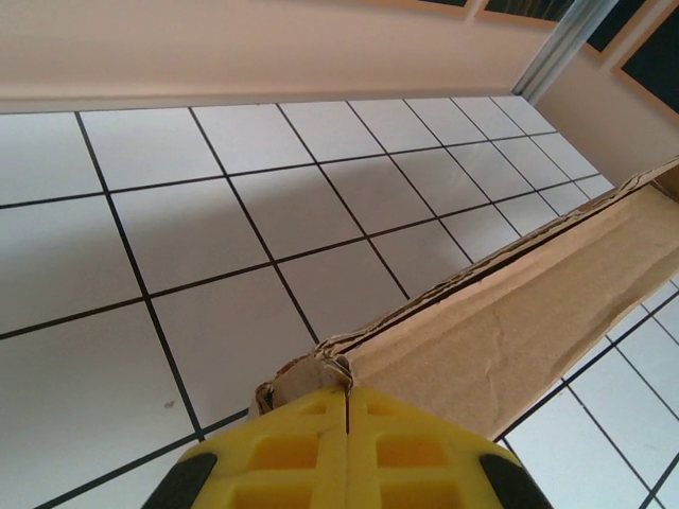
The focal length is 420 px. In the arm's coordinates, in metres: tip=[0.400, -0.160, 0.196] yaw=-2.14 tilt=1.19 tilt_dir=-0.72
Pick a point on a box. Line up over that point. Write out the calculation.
Box: pixel (474, 349)
Going straight down, the gripper lands: below the picture
Gap right in the picture ≈ 0.056 m
Gap up in the picture ≈ 0.036 m
Picture right, in the arm's axes = (cos(yaw), sin(yaw)) = (cos(-2.14), sin(-2.14)) = (-0.539, -0.842)
Picture up, in the arm's axes = (-sin(yaw), cos(yaw)) = (0.842, -0.539)
Move = gap right × picture right + gap up × picture up = 0.056 × (-0.539, -0.842) + 0.036 × (0.842, -0.539) = (0.000, -0.067) m
New position = tip + move = (0.400, -0.160) + (0.000, -0.067) = (0.400, -0.227) m
Distance to move = √(0.000² + (-0.067)²) = 0.067 m
Lined up before moving (within 0.02 m)? 0.067 ≥ 0.02, so no
